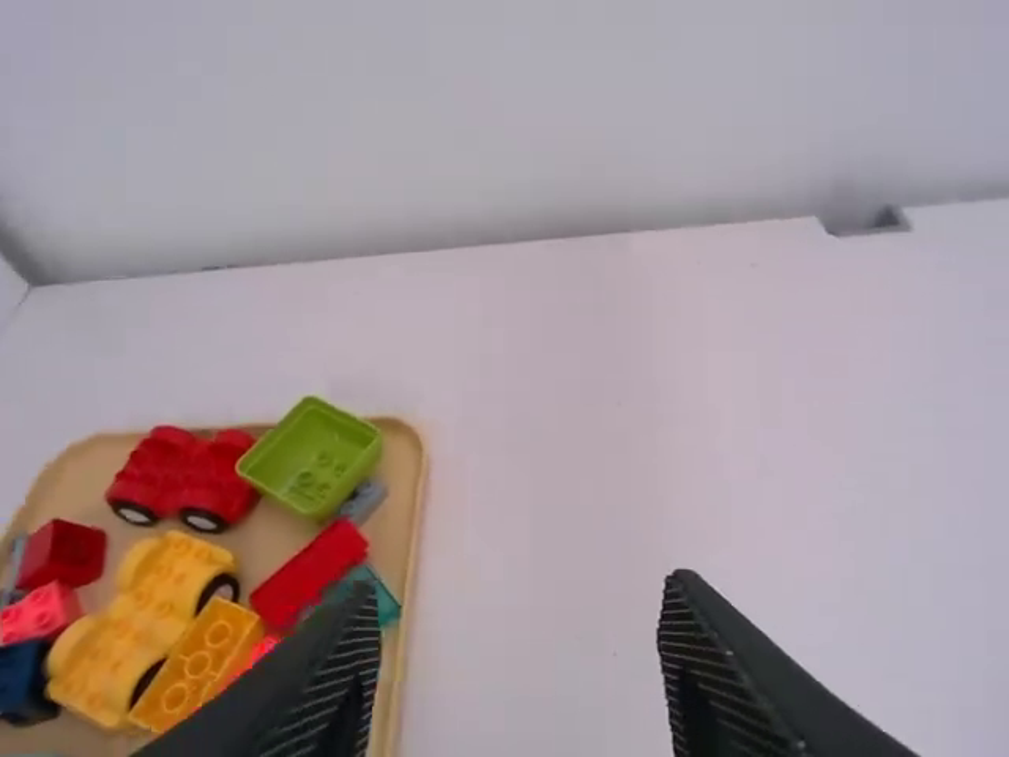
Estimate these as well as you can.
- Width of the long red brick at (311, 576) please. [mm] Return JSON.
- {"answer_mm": 23}
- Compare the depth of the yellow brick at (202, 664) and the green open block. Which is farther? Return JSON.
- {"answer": "green open block"}
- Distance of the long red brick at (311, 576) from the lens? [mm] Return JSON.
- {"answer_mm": 322}
